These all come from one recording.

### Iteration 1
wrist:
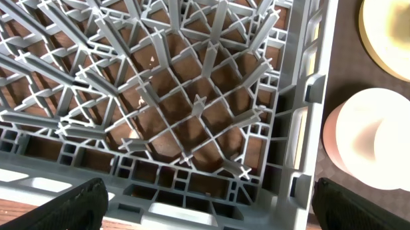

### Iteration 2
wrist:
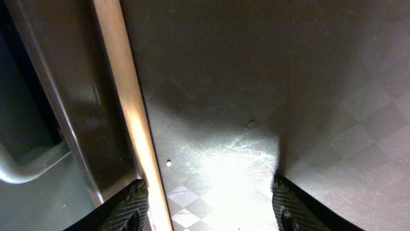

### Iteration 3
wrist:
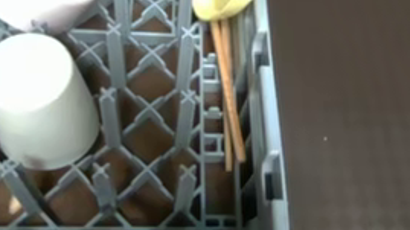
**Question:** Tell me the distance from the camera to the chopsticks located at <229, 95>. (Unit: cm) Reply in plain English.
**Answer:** Judging by eye, the chopsticks located at <229, 95> are 41.0 centimetres from the camera.

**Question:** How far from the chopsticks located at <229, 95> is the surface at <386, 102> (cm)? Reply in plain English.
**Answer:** Measured point to point, the surface at <386, 102> and the chopsticks located at <229, 95> are 15.4 centimetres apart.

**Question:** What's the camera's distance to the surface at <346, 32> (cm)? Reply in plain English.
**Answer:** In camera coordinates, the surface at <346, 32> has a depth of 48.3 centimetres.

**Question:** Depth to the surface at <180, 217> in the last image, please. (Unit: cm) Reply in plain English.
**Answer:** Judging by eye, the surface at <180, 217> in the last image is 37.7 centimetres from the camera.

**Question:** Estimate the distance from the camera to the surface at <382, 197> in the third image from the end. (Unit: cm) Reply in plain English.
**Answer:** The photo places the surface at <382, 197> in the third image from the end at a depth of 28.8 centimetres.

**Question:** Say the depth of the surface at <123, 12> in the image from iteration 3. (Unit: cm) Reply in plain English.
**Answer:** From where the picture was taken, the surface at <123, 12> in the image from iteration 3 is about 41.0 centimetres away.

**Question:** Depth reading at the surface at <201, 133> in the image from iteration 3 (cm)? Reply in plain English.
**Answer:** The range from the camera to the surface at <201, 133> in the image from iteration 3 is 40.7 centimetres.

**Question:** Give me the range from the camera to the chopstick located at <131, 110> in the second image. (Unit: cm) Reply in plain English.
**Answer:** Along the camera's viewing axis, the chopstick located at <131, 110> in the second image is 7.9 centimetres out.

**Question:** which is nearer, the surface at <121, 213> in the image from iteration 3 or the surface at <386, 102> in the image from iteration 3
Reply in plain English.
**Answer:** Between the surface at <121, 213> in the image from iteration 3 and the surface at <386, 102> in the image from iteration 3, the one that comes first in depth is the surface at <121, 213> in the image from iteration 3.

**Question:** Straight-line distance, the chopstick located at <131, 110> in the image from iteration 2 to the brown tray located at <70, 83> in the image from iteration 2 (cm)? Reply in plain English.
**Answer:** The estimated distance from the brown tray located at <70, 83> in the image from iteration 2 to the chopstick located at <131, 110> in the image from iteration 2 is 2.1 centimetres.

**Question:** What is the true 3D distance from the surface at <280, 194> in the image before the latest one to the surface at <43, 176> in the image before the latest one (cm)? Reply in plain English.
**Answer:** A straight line from the surface at <280, 194> in the image before the latest one to the surface at <43, 176> in the image before the latest one would be 8.6 centimetres long.

